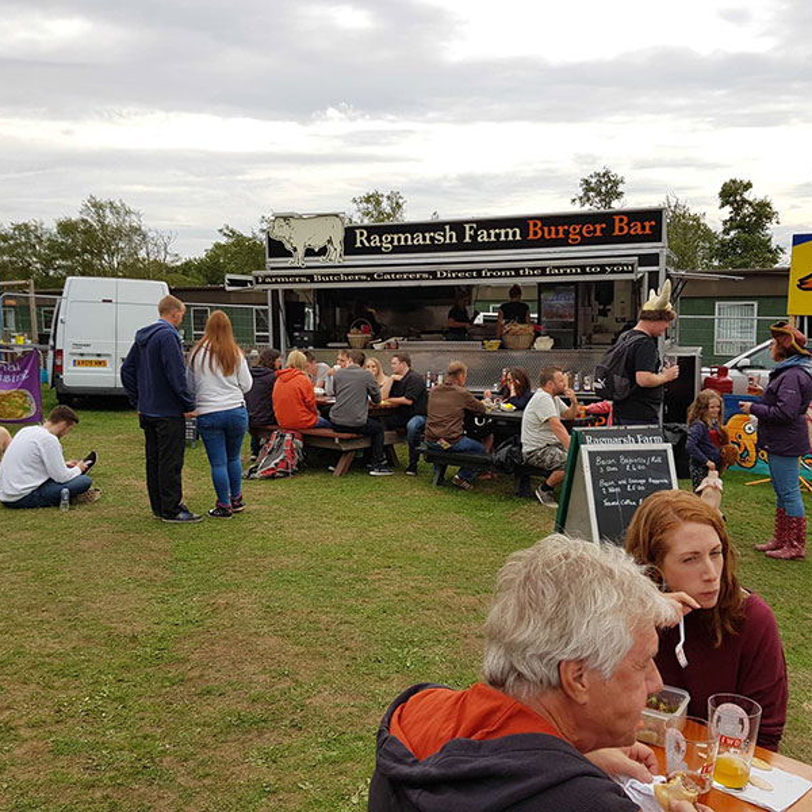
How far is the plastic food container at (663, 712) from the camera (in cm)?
186.8
